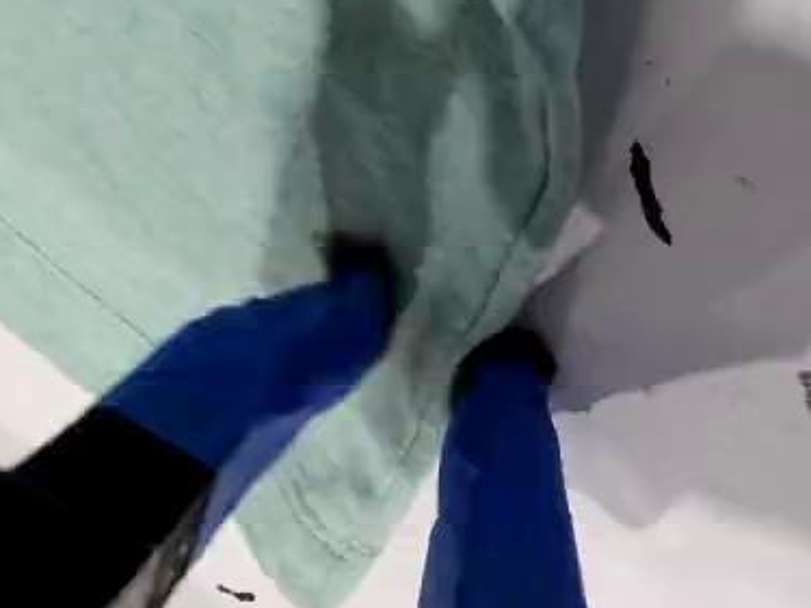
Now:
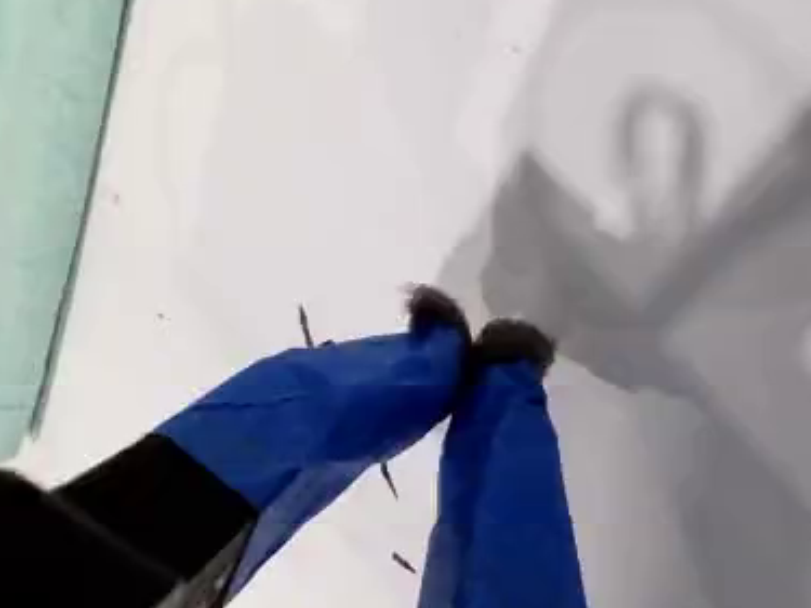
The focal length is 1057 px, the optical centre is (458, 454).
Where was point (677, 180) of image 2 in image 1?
out of view
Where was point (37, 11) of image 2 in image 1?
out of view
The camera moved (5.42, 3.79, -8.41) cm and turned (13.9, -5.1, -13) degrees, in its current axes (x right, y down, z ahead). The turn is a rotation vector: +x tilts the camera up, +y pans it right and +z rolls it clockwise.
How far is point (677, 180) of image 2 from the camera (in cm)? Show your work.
In image 1: out of view, so can't triangulate
Depth by eye: about 18.4 cm
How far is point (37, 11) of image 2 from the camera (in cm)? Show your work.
In image 1: out of view, so can't triangulate
Depth by eye: about 29.6 cm
